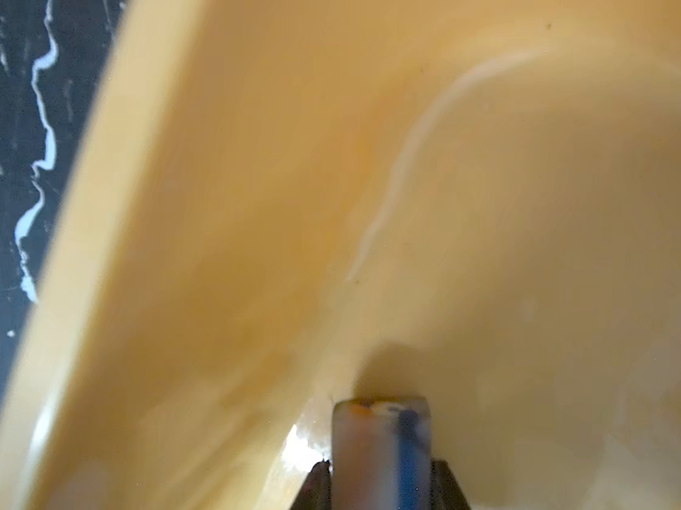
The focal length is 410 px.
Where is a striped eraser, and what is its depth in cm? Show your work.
Pixel: (380, 486)
Endpoints: (331, 502), (428, 503)
Apparent span = sqrt((428 - 331)^2 + (503 - 502)^2) = 97 px
Real span ≈ 1.9 cm
Distance = focal length * real span / apparent span = 410 * 1.9 / 97 = 8.0 cm
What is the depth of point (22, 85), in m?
0.105
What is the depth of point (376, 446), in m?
0.079
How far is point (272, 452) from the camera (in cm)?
10.3
